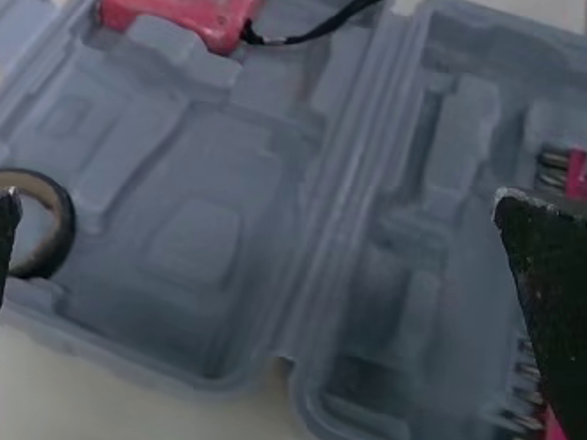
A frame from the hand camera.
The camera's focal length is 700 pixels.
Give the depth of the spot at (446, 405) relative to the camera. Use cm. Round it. 21
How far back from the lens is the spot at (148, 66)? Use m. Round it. 0.26
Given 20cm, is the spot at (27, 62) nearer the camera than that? No.
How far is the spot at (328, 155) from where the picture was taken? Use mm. 248
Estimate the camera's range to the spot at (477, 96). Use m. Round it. 0.28
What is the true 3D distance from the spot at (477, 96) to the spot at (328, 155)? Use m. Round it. 0.07
